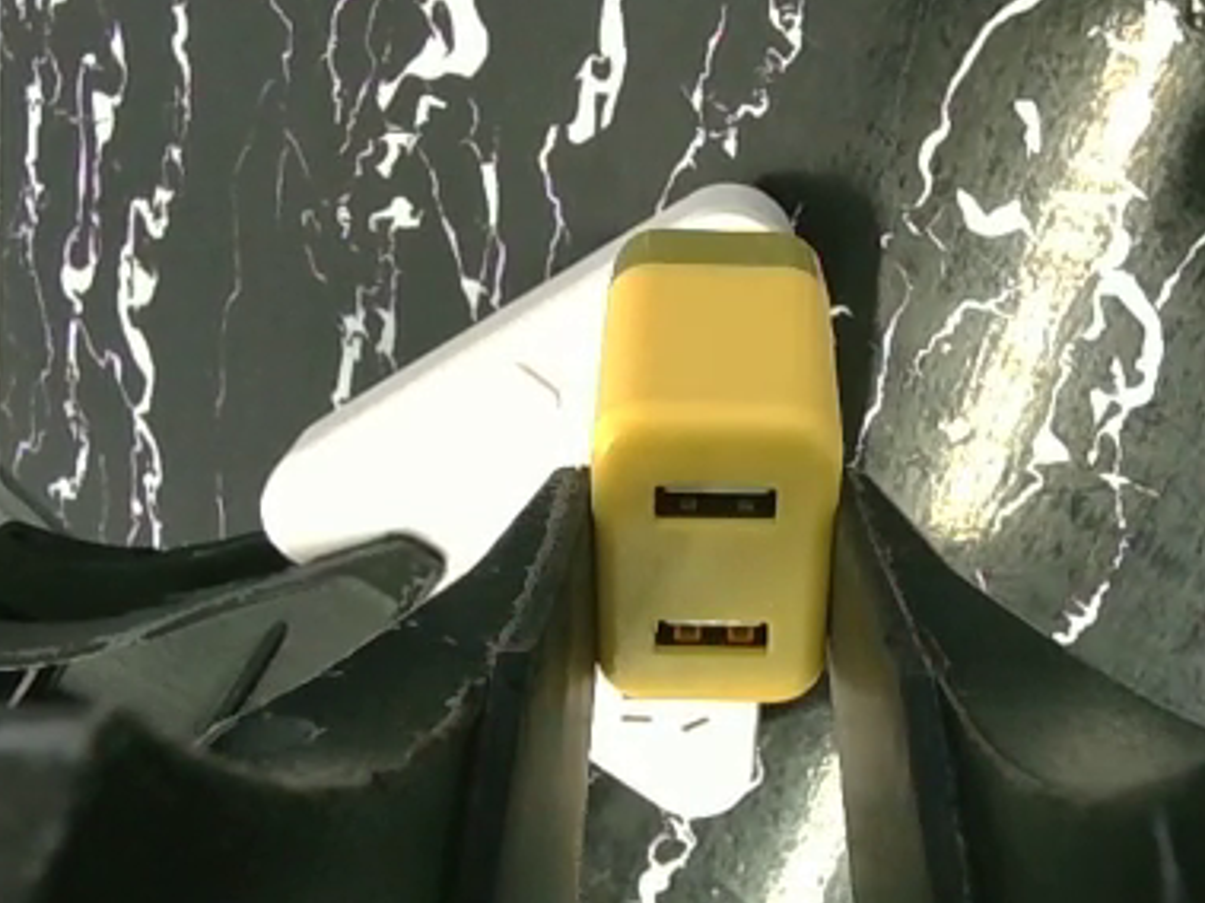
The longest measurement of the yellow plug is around 5.4 centimetres.
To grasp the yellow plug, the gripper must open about 2.5 centimetres.
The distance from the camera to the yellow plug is 12.5 centimetres.
